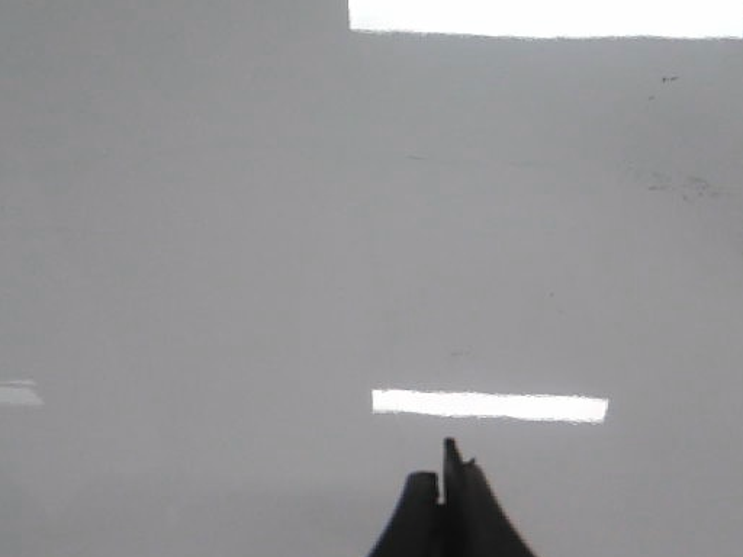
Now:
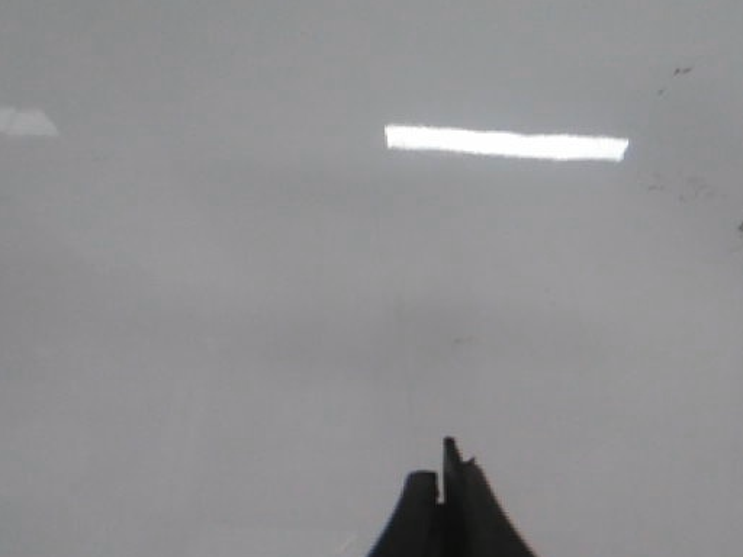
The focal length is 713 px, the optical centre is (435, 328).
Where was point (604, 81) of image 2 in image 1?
[592, 90]
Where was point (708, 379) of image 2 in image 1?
out of view
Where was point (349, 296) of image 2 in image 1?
[331, 304]
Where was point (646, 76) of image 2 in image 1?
[633, 85]
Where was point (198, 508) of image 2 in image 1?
out of view
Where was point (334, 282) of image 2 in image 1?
[316, 289]
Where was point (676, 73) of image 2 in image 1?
[662, 82]
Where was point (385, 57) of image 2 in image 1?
[376, 71]
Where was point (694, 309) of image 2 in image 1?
[716, 315]
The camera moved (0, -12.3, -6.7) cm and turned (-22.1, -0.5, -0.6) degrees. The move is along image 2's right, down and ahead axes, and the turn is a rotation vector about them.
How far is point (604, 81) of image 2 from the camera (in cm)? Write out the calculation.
Same point in image 1: (592, 90)
Lens distortion: small
Corrected for the turn = (592, 90) rotated by (22.1, 0.5, 0.6) degrees = (643, -281)
Shift in y = -281 − 81 = -362 px
Pixels from centre = -281 − 328 = -609 px
Depth = (focal length × move down − pixels from centre × move ahead) / shift = (713 × (-12.3) − (-609) × (-6.7)) / (-362) = (-8769.9 − 4080.3) / (-362) = -12850.2 / (-362) = 35.5 cm
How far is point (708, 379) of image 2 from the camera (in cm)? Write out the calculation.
Same point in image 1: out of view, so can't triangulate
Estimated depth ≈ 39.1 cm
